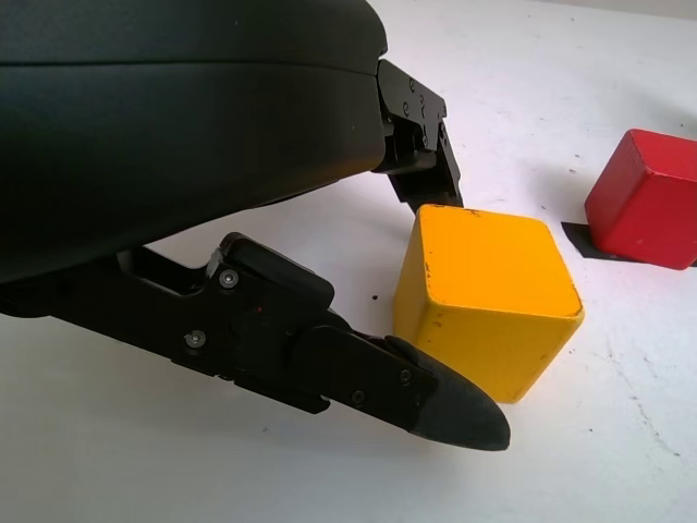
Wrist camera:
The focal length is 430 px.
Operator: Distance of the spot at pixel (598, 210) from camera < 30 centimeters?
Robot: yes
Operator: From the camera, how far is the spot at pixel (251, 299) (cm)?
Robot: 8.3 centimeters
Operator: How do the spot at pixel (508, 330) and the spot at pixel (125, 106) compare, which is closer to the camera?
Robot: the spot at pixel (125, 106)
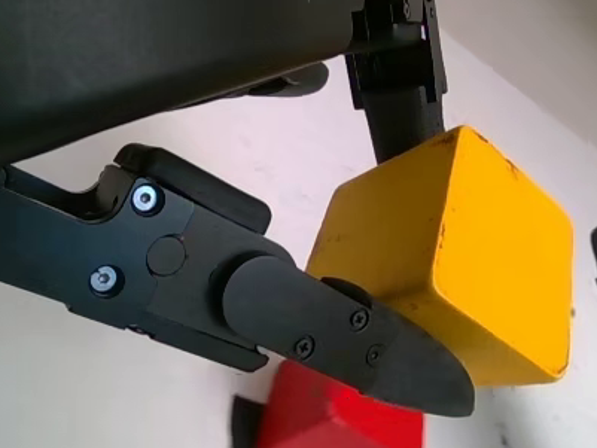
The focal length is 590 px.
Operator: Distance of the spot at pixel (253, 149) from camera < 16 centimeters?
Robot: no
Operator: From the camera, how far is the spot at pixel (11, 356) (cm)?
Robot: 18.8 centimeters
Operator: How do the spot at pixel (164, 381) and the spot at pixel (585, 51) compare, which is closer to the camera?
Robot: the spot at pixel (164, 381)
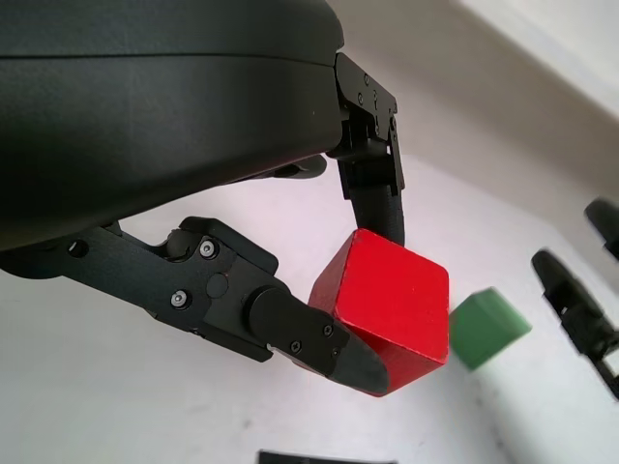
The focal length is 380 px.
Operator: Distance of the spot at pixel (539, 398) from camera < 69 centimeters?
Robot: yes
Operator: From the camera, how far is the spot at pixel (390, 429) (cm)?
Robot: 21.3 centimeters
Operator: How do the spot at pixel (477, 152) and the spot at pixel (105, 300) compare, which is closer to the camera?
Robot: the spot at pixel (105, 300)
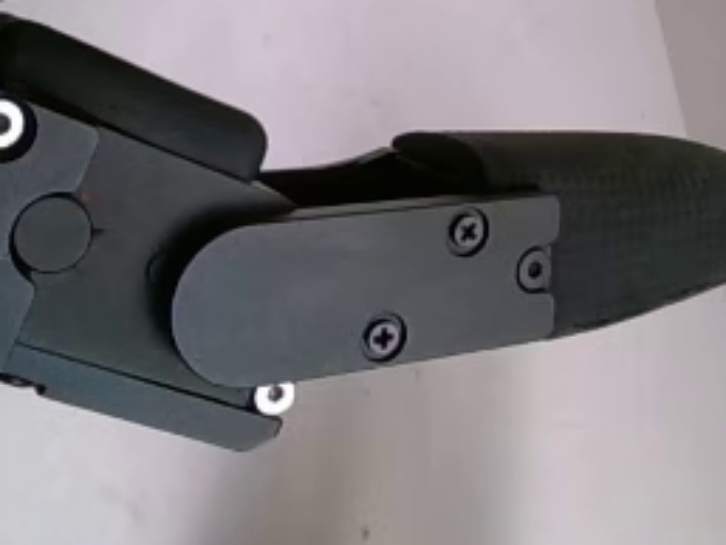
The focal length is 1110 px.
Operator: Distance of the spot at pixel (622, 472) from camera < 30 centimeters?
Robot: no
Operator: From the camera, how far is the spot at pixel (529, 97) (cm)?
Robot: 37.8 centimeters
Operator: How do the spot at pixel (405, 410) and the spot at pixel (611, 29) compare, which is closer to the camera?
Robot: the spot at pixel (405, 410)
